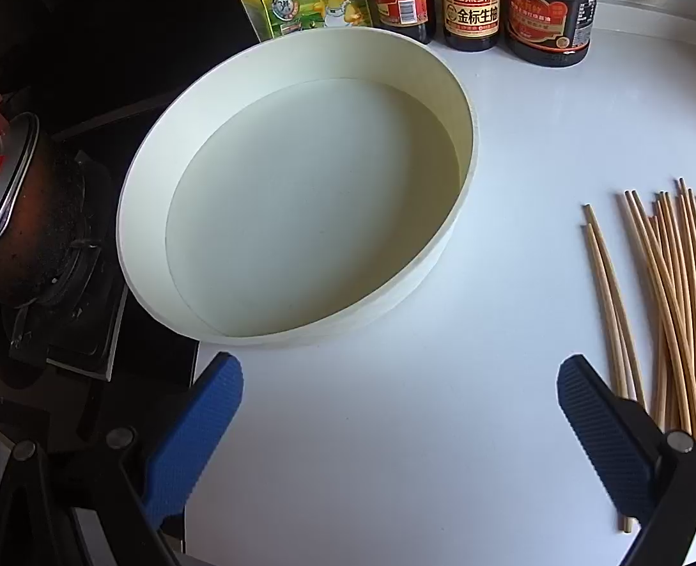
Operator: How far does point (436, 247) lie from the point of view of this shot, in cm? Round it. Don't use digits.
Robot: Twenty-one centimetres.
Operator: Estimate the distance that separates point (427, 133) and point (367, 24). I need it in cm. Round it. Don't use digits.
Robot: Twenty-one centimetres.
Operator: Checking: how far is point (313, 475) from my camera right now, in cm? Round it. Don't use digits.
Robot: Twenty-five centimetres.
Operator: What's the distance from my viewpoint to point (367, 24), in cm? Round it. Don't use digits.
Robot: Thirty-nine centimetres.
Operator: How much distance separates the camera from point (340, 56), in cm? Round it. Don't use digits.
Robot: Thirty-three centimetres.
Operator: How far from the camera would you say point (504, 492) is, in cm? Round it. Don't use digits.
Robot: Twenty-two centimetres.
Operator: Need depth of point (427, 133) from the camera. I need it in cm. Round it. Don't use digits.
Robot: Thirty centimetres.
Operator: is point (303, 279) further away than 20 centimetres from cam
(yes/no)
Robot: Yes.
